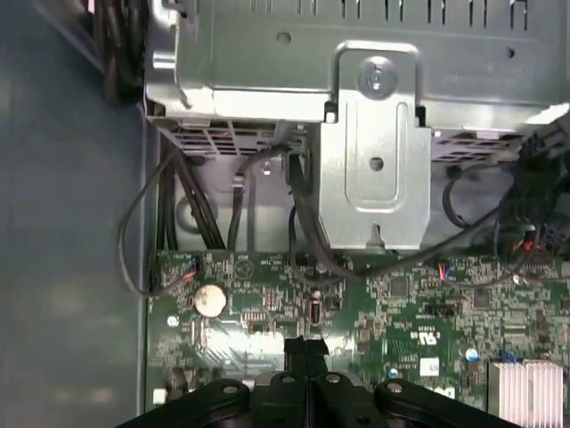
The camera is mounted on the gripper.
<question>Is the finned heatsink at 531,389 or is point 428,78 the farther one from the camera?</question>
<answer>The finned heatsink at 531,389 sits farther back.</answer>
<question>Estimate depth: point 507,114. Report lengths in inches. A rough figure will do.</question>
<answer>I'd say 6 inches.</answer>
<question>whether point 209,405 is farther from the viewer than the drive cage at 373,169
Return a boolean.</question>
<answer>False</answer>
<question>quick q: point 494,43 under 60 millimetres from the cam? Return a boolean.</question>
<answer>False</answer>
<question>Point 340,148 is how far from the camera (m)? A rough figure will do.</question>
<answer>About 0.15 metres from the camera.</answer>
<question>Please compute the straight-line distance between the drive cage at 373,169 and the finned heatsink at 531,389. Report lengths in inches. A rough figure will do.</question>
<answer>Just about 8 inches.</answer>
